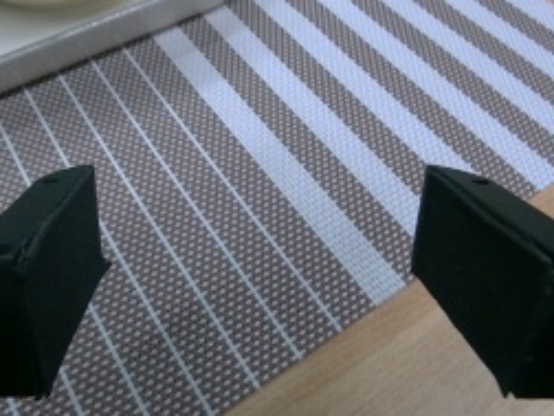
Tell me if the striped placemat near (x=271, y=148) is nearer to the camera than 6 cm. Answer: No
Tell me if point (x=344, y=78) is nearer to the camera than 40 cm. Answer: Yes
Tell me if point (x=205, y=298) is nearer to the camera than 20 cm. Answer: Yes
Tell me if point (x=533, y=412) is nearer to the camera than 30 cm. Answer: Yes
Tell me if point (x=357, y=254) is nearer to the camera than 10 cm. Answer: No
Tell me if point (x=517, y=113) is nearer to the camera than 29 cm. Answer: Yes
